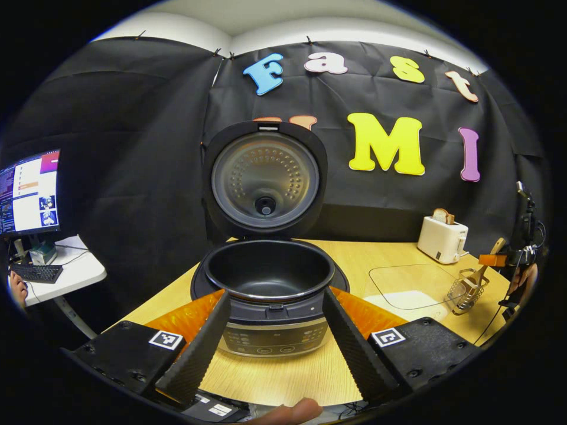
For this image, is the camera closer to the rice cooker seen at (271, 283) or not, when compared with the spot at (210, 135)?
Answer: yes
What distance separates the spot at (210, 135) from the rice cooker seen at (271, 283)?
Answer: 0.811m
Estimate the distance between the camera and the spot at (155, 182).
Answer: 0.683m
how far away is the spot at (330, 137) from the camera in this shot
Answer: 0.687m
How far does the spot at (254, 117) lie from the point of view of this shot?
Answer: 0.761m
Say the depth of the spot at (321, 83).
Answer: 0.650m
